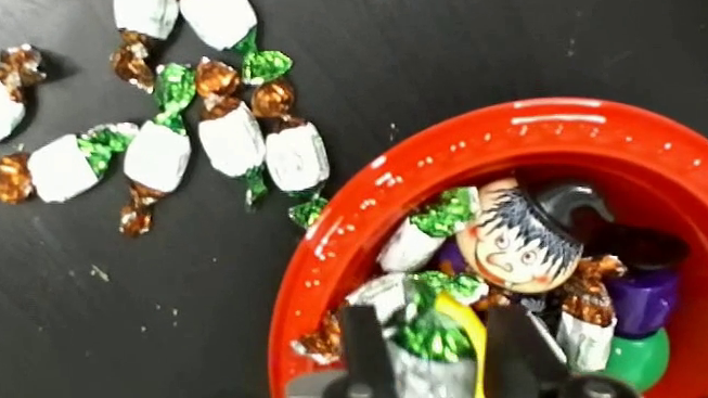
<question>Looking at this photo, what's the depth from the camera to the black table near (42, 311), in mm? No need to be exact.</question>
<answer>303mm</answer>
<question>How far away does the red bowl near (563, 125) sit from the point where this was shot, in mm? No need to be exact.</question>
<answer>246mm</answer>
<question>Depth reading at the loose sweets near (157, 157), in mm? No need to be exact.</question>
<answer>281mm</answer>
